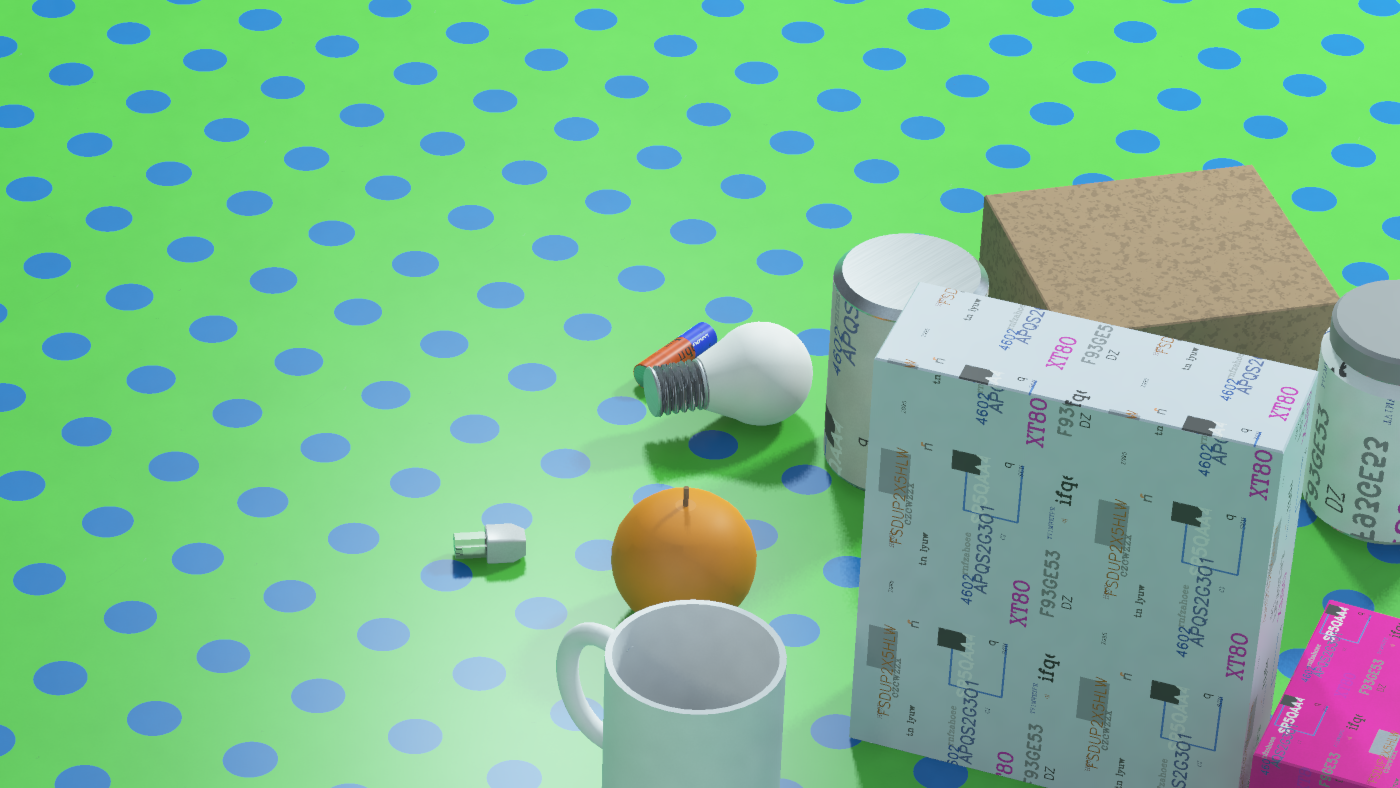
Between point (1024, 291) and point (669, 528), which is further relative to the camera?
point (1024, 291)

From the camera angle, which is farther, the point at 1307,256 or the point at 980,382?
the point at 1307,256

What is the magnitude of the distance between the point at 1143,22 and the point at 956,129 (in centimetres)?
16.5

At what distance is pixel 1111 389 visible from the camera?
5.895ft

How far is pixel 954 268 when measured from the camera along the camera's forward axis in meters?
2.045

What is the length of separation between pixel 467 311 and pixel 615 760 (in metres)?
0.422

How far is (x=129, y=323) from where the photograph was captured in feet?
7.151

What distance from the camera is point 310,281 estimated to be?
221.5 centimetres

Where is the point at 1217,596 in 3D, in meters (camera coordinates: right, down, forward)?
(0.219, 0.086, 1.816)

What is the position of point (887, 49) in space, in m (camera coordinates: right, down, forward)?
(0.106, -0.194, 2.422)

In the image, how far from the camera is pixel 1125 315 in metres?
2.091

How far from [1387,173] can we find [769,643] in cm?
63.8

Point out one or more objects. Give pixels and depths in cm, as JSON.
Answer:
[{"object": "battery", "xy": [679, 349], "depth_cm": 215.2}, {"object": "mug", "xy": [688, 676], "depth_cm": 187.9}]

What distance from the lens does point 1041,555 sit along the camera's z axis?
1837 millimetres

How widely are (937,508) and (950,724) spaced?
117mm

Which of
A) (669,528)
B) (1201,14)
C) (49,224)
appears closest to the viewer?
(669,528)

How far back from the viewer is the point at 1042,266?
212.4cm

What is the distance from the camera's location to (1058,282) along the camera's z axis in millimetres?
2113
